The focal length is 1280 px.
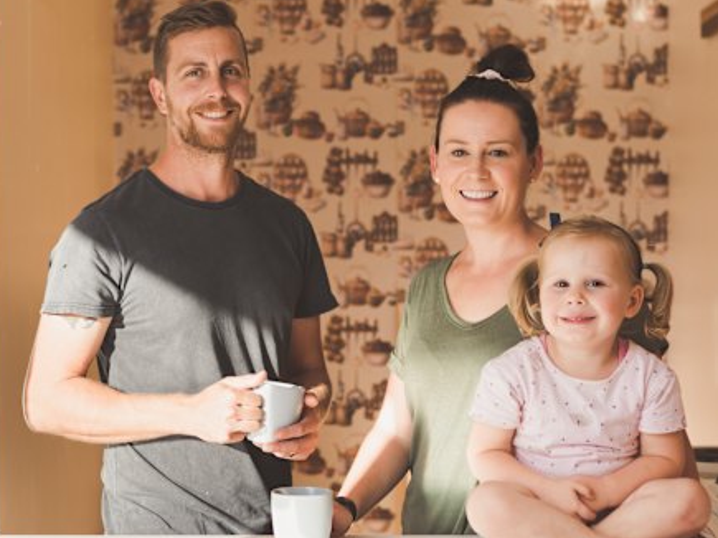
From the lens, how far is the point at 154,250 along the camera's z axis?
80.9 inches

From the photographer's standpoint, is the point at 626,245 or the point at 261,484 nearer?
the point at 626,245

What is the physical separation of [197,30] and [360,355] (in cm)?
281

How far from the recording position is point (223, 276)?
2.08m

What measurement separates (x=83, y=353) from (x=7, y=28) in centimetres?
123

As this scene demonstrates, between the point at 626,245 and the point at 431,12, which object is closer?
the point at 626,245

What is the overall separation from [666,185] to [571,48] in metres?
0.62

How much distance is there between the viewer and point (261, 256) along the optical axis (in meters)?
2.12

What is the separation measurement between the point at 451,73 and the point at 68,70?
4.93ft

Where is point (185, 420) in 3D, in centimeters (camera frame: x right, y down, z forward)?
(-26, 22, 189)

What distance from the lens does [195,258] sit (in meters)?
2.07

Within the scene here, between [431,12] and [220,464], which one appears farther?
[431,12]

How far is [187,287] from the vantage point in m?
2.04

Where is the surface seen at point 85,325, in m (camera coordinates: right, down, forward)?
(-0.43, 0.09, 2.00)

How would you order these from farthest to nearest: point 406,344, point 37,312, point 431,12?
point 431,12, point 37,312, point 406,344

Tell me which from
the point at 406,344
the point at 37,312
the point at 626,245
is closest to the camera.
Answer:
the point at 626,245

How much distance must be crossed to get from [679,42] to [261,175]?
1.62 meters

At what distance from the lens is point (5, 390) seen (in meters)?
2.88

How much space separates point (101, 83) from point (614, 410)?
3289mm

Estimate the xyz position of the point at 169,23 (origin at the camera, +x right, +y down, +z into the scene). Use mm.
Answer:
(-313, -404, 2112)

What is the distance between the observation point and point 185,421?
1.89 meters

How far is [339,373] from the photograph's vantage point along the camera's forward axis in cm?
480

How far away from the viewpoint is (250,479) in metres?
2.04
